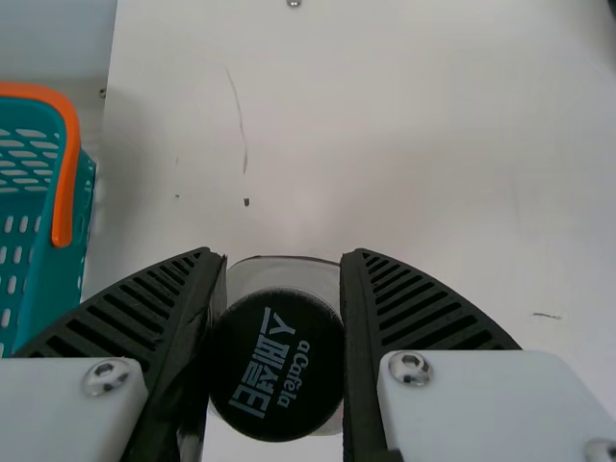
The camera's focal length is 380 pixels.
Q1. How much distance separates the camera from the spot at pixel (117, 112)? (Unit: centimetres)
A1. 33.1 centimetres

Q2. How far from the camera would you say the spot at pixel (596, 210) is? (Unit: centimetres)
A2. 32.0 centimetres

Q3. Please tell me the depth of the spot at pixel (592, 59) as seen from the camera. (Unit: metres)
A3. 0.358 metres

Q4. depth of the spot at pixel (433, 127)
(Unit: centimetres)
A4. 33.5 centimetres

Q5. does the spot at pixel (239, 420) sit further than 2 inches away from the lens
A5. yes

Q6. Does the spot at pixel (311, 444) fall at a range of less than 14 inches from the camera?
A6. yes

